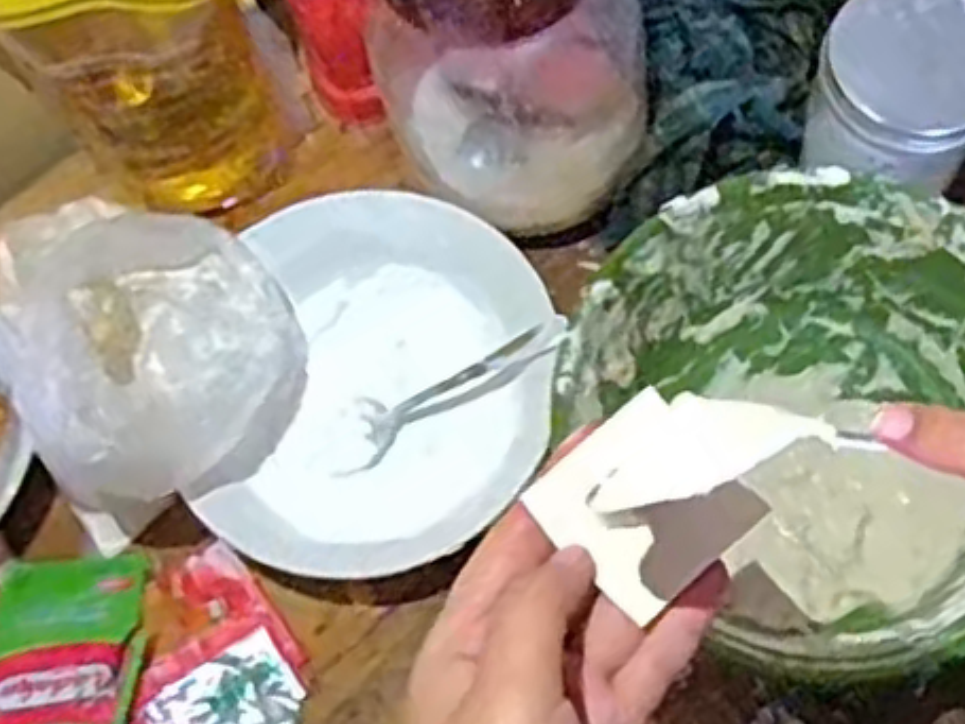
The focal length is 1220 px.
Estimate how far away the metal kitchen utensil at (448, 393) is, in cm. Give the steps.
Edge pixels: (335, 473), (565, 326)
Actual span ≈ 13.5 cm
Span in the image = √((565 − 335)² + (473 − 326)²) = 273 px
Distance = focal length × actual span / span in the image = 1220 × 13.5 / 273 = 60.3 cm
